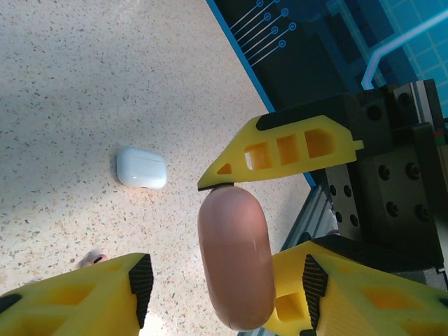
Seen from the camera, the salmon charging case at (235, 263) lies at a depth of 93 millimetres.
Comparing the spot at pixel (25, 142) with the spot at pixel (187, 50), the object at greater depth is the spot at pixel (187, 50).
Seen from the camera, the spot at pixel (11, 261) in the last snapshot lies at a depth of 200 millimetres.
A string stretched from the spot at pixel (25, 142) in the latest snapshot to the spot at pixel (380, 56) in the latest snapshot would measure 648 millimetres.
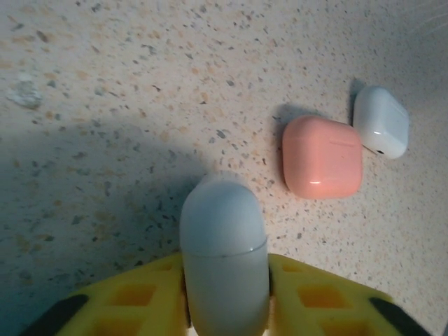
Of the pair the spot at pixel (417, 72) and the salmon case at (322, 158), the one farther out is the spot at pixel (417, 72).
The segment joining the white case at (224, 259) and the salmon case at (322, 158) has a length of 95 millimetres.
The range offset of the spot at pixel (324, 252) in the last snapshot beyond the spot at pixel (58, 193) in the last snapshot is 81 millimetres.
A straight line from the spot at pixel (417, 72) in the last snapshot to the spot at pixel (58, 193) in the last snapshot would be 351 millimetres long.
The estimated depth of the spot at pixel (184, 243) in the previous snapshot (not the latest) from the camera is 325 millimetres.
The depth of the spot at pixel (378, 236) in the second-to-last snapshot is 132 millimetres.
